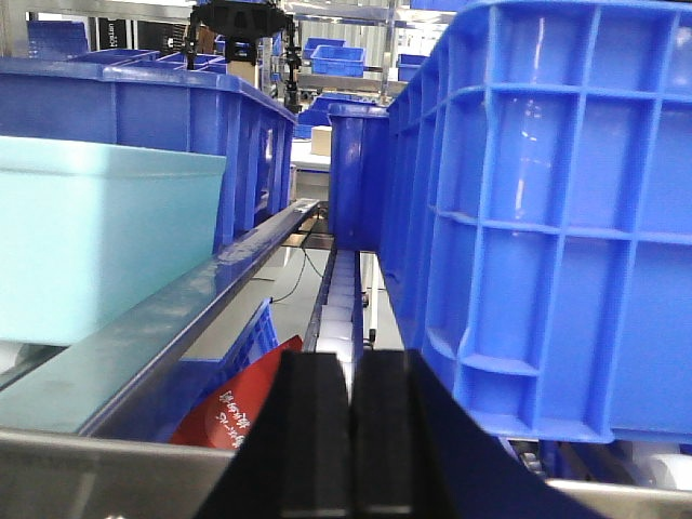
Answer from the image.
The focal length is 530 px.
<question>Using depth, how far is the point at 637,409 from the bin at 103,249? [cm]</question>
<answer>26.1 cm</answer>
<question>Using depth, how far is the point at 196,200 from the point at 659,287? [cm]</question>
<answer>32.8 cm</answer>
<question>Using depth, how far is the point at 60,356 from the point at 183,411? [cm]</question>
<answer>7.0 cm</answer>
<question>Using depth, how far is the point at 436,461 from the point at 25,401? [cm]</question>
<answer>16.1 cm</answer>
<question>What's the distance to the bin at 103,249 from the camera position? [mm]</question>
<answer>287 mm</answer>
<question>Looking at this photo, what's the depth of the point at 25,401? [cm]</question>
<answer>18.1 cm</answer>
